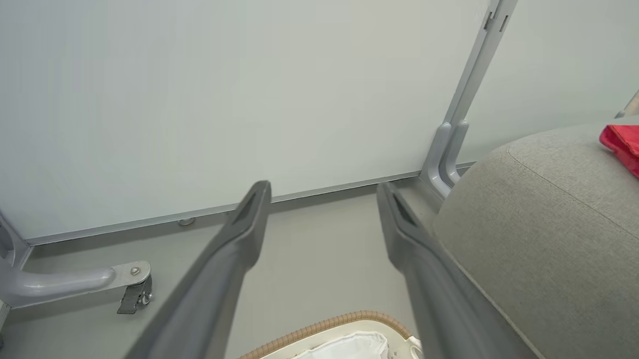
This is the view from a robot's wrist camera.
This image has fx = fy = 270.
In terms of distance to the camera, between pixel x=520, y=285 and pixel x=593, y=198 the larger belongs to pixel x=520, y=285.
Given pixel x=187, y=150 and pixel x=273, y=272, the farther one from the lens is pixel x=273, y=272.
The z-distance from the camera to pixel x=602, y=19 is 0.67m.
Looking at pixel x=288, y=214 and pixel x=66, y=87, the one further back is pixel x=288, y=214.
